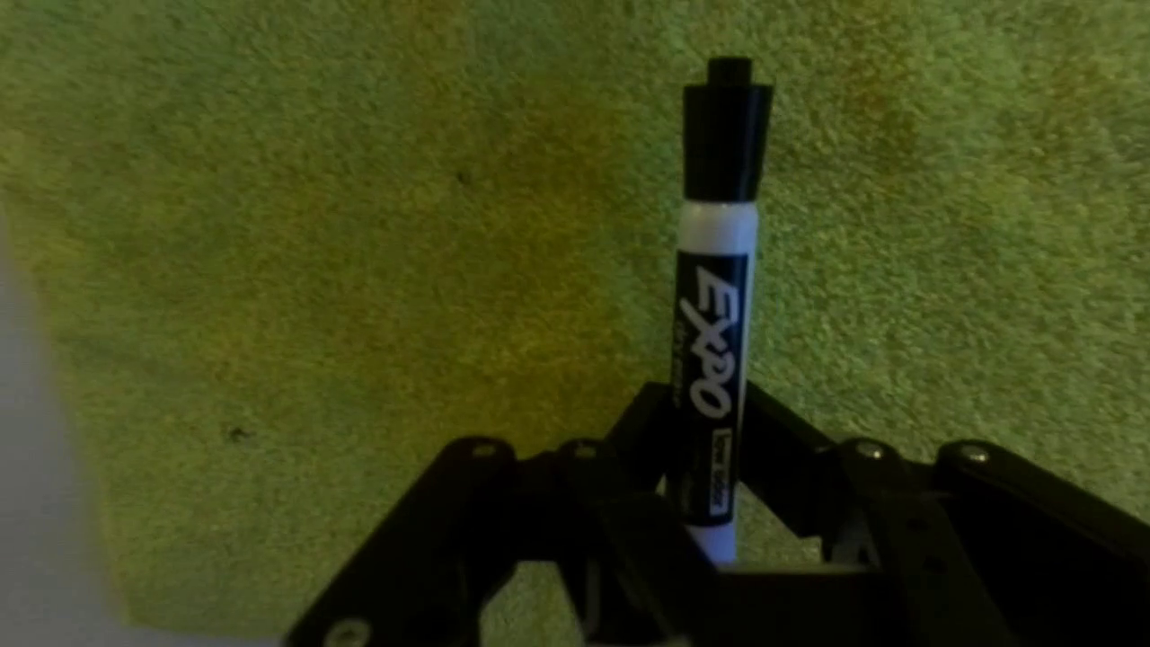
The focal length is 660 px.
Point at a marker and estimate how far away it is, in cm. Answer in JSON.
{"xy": [724, 104], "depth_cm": 12.0}
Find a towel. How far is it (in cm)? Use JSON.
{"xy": [341, 199], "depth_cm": 17.8}
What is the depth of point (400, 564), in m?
0.093
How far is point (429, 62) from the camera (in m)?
0.163
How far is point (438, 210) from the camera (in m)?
0.175
